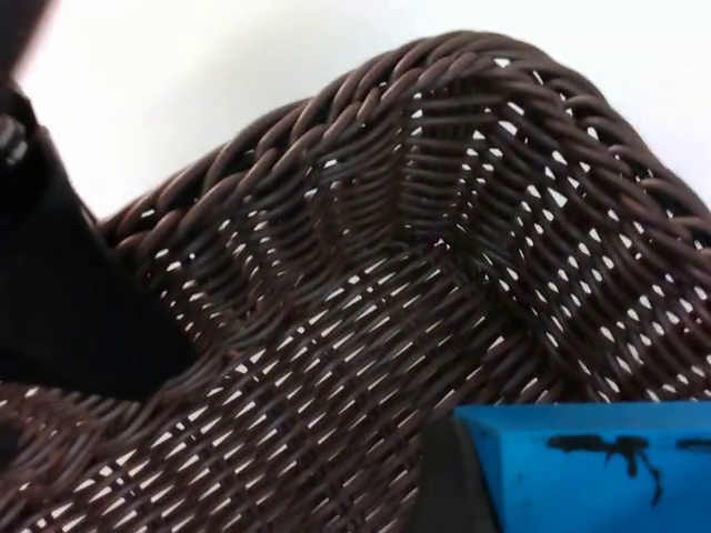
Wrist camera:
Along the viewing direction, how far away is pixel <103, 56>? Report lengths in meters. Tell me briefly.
The range from the camera to pixel <103, 56> is 0.39 m.
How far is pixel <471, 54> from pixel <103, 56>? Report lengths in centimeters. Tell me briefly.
distance from pixel <471, 54> to pixel <103, 56> is roughly 28 cm
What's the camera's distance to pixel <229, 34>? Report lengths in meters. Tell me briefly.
From the lens, pixel <229, 34> is about 0.40 m away.
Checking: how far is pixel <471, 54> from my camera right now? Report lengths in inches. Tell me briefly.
Pixel <471, 54> appears at a camera distance of 7 in.
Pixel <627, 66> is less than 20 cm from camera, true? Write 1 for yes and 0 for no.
0
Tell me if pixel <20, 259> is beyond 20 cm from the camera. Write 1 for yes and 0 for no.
0
